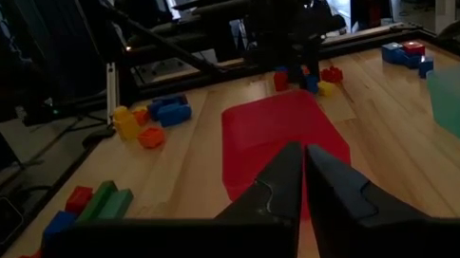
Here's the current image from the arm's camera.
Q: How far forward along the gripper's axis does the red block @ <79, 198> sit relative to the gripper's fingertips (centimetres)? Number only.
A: 21.8
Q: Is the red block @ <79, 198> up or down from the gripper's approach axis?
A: down
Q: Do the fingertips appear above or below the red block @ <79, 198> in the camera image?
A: above
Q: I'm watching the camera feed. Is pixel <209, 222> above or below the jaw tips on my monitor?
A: below
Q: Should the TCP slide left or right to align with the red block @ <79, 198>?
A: left
